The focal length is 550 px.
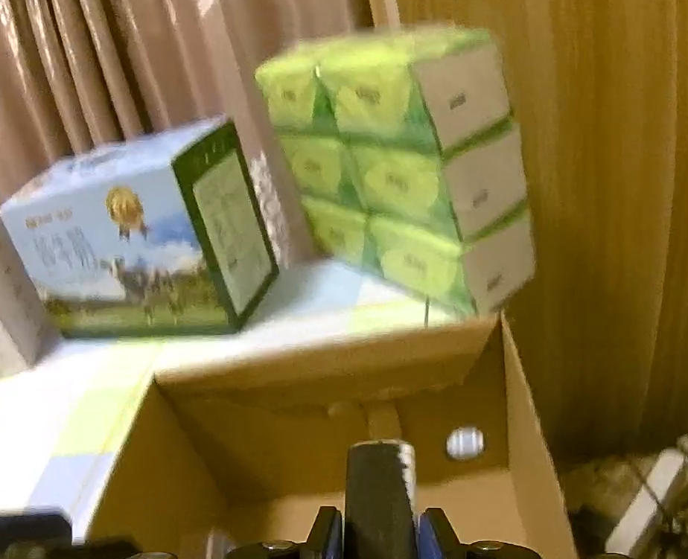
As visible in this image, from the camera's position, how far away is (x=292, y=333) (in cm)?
56.3

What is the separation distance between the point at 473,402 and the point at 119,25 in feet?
4.59

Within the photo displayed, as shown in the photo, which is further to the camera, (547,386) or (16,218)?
(547,386)

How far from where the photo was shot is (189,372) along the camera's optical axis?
32.2 centimetres

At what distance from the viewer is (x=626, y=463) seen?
0.65m

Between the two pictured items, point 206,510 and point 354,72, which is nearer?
point 206,510

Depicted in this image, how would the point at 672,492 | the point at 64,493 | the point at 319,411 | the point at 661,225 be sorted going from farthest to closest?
the point at 661,225
the point at 672,492
the point at 64,493
the point at 319,411

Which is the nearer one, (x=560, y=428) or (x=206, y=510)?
(x=206, y=510)

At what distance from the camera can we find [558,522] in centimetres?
19.4

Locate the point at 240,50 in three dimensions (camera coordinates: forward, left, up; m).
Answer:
(1.291, 0.257, 0.574)

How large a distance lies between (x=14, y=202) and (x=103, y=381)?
242mm

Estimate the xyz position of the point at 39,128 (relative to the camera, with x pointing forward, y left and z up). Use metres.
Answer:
(1.393, 0.860, 0.468)

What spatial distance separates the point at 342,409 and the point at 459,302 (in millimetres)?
215

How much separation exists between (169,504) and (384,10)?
0.79 m

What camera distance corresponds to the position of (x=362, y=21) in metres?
1.27

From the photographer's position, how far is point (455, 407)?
0.33 m

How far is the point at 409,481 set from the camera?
14.8cm

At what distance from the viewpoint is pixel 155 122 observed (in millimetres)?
1413

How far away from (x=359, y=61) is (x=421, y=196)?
0.13 meters

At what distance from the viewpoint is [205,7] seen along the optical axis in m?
1.24

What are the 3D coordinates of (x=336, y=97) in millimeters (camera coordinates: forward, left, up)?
(487, 8, 165)

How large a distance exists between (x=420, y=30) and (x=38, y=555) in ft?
1.49

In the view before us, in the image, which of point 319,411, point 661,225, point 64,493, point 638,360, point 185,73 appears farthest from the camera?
point 185,73
